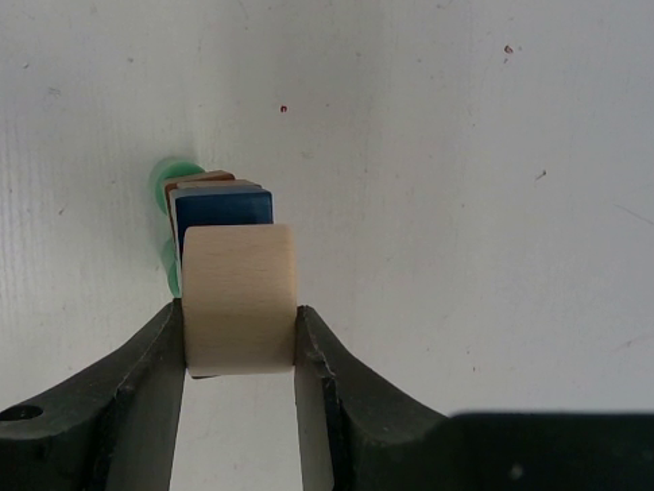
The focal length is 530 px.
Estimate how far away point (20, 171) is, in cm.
29.4
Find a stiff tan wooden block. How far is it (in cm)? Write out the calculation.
Location: (239, 301)
Endpoints: (236, 225), (242, 372)
Apparent size = sqrt((242 - 236)**2 + (372 - 225)**2) = 147 px
Physical size ~ 4.1 cm
Depth = focal length * physical size / apparent size = 530 * 4.1 / 147 = 14.8 cm
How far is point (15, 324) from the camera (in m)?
0.311
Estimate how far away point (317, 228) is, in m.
0.345
